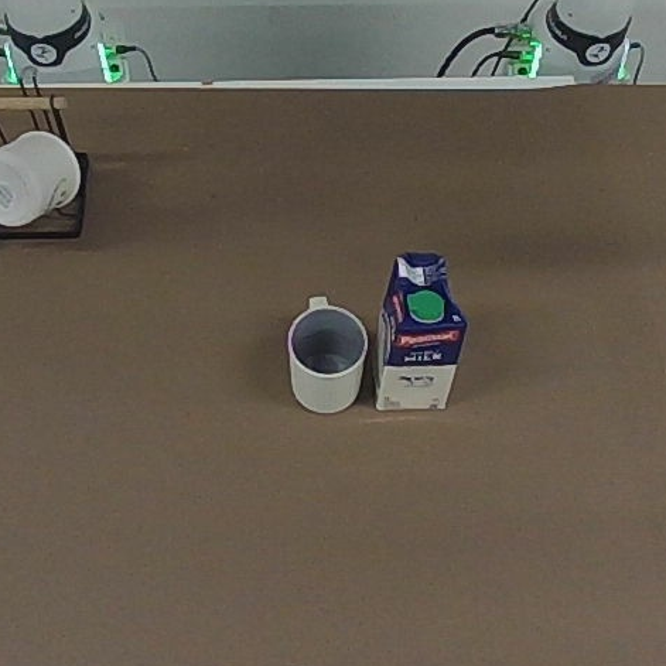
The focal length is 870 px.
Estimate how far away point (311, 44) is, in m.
1.987
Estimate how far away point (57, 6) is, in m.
1.231
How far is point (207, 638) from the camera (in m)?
0.814
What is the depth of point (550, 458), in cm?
92.4
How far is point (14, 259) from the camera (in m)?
1.067
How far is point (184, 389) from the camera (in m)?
0.966
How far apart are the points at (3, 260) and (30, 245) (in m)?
0.037
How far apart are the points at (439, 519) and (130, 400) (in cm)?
35.5
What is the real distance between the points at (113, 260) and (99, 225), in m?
0.063
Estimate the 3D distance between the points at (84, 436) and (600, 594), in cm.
55.0
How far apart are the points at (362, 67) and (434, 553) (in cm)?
139.2
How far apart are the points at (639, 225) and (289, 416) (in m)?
0.514
